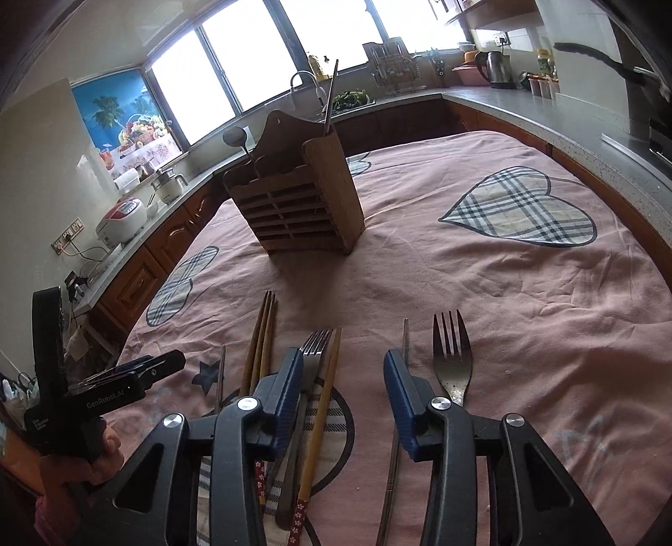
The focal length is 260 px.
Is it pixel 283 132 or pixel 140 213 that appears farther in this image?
pixel 140 213

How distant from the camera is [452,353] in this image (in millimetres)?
169

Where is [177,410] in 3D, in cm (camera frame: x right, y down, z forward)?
(-17.8, 13.4, 21.7)

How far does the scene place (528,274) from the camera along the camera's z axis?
0.188 meters

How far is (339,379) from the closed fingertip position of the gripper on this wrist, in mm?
70

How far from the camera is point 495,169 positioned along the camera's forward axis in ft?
1.074

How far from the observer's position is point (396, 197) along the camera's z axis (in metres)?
0.357

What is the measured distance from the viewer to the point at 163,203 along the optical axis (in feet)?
4.165

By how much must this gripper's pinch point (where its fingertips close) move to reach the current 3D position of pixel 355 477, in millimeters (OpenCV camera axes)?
(8, 86, 5)

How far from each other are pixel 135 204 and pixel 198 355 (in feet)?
4.329

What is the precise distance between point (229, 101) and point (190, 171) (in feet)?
2.369

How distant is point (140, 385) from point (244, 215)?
0.864ft

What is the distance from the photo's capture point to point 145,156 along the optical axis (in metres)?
1.474

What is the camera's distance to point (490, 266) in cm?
21.2

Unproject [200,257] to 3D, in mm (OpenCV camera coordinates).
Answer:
(-288, -64, 473)

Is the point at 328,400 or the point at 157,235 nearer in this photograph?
the point at 328,400

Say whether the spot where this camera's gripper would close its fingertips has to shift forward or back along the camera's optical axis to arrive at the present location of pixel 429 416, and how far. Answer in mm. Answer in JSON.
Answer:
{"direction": "back", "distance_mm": 55}

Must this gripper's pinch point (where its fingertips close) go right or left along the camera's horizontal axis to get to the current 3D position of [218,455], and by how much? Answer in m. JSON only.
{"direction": "left", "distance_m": 0.034}

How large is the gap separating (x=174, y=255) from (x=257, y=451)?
4.440 ft

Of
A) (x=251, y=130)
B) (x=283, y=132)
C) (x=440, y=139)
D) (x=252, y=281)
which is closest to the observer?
(x=283, y=132)

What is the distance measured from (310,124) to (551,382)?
1.103ft

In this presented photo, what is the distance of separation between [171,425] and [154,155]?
247.8cm

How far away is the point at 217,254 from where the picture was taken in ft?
1.474

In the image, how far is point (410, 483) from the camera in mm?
120

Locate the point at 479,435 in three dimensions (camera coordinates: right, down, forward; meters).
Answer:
(0.045, 0.048, 0.065)

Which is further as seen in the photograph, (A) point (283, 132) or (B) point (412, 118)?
(B) point (412, 118)

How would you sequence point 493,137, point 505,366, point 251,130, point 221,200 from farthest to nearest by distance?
point 251,130 > point 221,200 > point 493,137 > point 505,366
